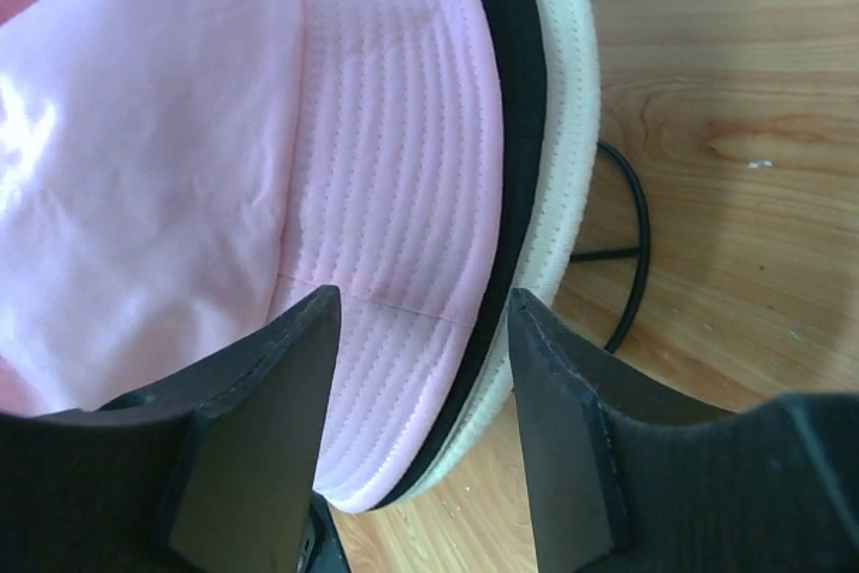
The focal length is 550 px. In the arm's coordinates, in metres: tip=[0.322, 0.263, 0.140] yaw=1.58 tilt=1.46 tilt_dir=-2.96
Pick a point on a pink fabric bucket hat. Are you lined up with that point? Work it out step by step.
Pink fabric bucket hat: at (250, 108)
Going straight down, the gripper lands at: (464, 311)
Offset right in the image ~ -0.011 m
Offset up in the image ~ 0.051 m
Image right, in the arm's axes = (cos(yaw), sin(yaw)) = (cos(1.58), sin(1.58)) = (-0.009, 1.000)
Image up, in the arm's axes = (-sin(yaw), cos(yaw)) = (-1.000, -0.009)
Move = offset right * image right + offset up * image up = -0.011 * (-0.009, 1.000) + 0.051 * (-1.000, -0.009) = (-0.051, -0.011) m
Goal = tip + move = (0.322, 0.263) + (-0.051, -0.011) = (0.271, 0.252) m
Distance to move = sqrt((-0.051)**2 + (-0.011)**2) = 0.052 m
Lined up (within 0.02 m)? 0.052 >= 0.02, so no
